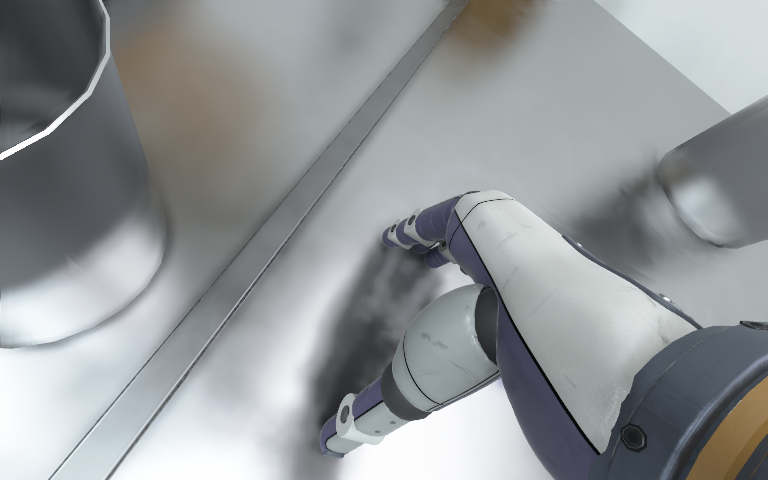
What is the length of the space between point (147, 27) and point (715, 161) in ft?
1.836

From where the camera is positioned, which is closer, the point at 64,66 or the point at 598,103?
the point at 64,66

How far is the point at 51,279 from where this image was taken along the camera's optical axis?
0.351 ft

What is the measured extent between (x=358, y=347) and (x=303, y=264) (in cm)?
5.9

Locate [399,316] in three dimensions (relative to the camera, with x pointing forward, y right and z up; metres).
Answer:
(0.214, 0.010, -0.048)

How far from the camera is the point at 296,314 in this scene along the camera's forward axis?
7.47 inches

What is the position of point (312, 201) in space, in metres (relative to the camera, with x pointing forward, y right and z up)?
(0.218, -0.046, 0.025)

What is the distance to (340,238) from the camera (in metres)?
0.220

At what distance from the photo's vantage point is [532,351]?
75mm

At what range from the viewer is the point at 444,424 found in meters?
0.197

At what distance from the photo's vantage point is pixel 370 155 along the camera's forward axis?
10.26 inches

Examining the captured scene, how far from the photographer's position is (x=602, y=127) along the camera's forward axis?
0.437m

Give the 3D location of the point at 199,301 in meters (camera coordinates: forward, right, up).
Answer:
(0.169, -0.092, -0.031)

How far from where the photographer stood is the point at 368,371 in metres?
0.192

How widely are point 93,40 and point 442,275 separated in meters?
0.209

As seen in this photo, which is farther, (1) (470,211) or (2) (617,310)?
(1) (470,211)

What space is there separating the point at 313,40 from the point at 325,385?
0.896ft

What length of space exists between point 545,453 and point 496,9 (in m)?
0.541

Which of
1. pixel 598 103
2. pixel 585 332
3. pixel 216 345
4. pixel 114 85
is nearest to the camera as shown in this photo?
pixel 585 332

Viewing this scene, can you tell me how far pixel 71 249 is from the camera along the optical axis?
0.339 ft

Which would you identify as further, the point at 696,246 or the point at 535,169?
the point at 696,246

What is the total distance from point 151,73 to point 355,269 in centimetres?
18.1

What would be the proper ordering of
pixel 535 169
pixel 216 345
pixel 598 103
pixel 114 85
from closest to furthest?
pixel 114 85, pixel 216 345, pixel 535 169, pixel 598 103
